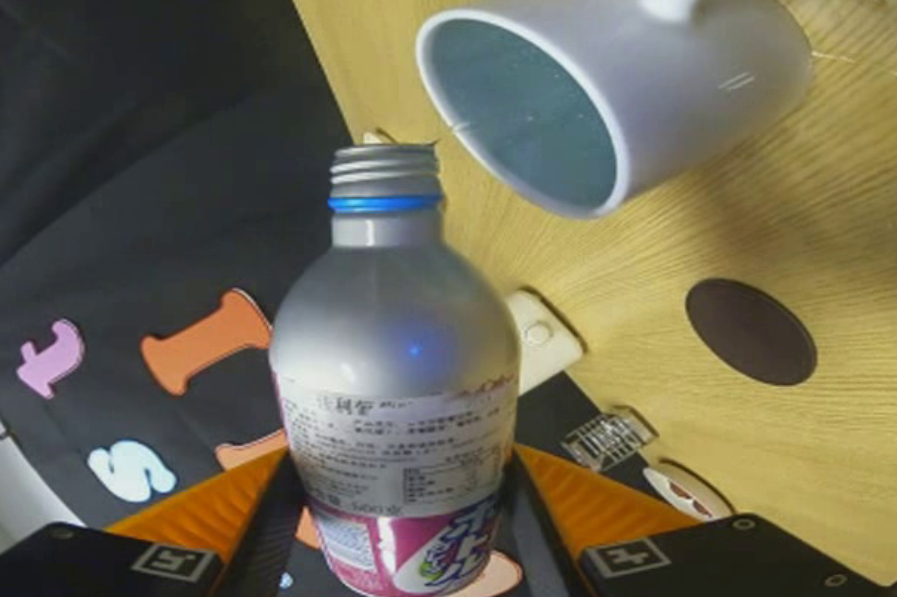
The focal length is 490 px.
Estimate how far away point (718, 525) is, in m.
0.070
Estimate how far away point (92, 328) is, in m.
0.752
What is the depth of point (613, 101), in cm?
6.6
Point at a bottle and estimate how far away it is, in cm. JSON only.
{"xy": [392, 338], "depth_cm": 9.8}
